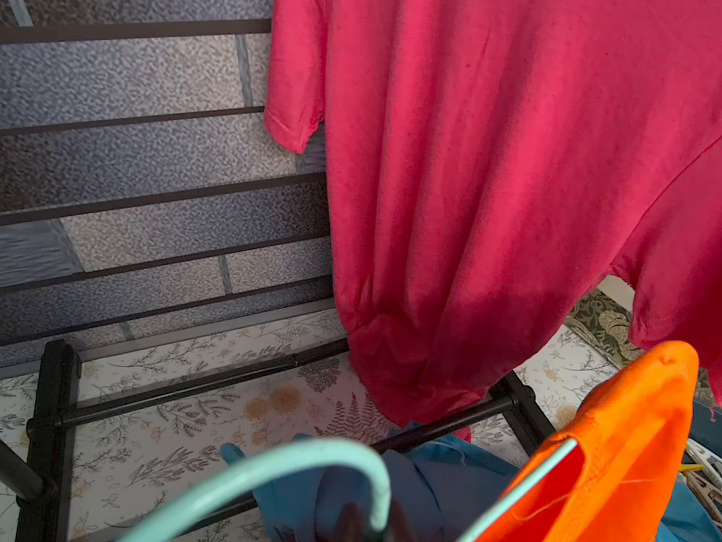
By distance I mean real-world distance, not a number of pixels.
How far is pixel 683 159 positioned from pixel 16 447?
709 mm

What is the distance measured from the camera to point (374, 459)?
0.09m

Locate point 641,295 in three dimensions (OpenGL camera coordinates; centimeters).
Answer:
(21.6, -1.8, -33.2)

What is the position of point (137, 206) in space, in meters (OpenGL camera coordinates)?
(-0.271, 0.073, -0.531)

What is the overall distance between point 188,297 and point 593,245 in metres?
0.54

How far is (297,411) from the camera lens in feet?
1.86

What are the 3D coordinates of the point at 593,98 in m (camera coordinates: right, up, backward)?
(0.158, 0.109, -0.294)

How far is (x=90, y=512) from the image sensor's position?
1.554 feet

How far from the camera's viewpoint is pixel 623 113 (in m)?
0.28

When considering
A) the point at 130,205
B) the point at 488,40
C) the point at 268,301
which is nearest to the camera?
the point at 488,40

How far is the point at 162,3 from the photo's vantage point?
413 millimetres

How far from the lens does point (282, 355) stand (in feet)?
1.99

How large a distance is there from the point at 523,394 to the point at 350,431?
0.749ft

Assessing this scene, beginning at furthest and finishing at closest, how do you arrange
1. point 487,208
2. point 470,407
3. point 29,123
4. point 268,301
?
point 268,301
point 470,407
point 29,123
point 487,208

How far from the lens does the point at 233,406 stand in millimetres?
567

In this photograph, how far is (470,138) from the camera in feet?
1.22

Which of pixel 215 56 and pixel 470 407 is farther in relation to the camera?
pixel 470 407

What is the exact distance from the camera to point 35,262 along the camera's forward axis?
1.749ft

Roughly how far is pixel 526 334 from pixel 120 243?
1.626ft

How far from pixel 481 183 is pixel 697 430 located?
0.44 metres

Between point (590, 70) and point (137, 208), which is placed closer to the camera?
point (590, 70)

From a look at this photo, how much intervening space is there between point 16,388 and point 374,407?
46.7 cm

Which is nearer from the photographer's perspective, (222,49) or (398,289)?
(222,49)
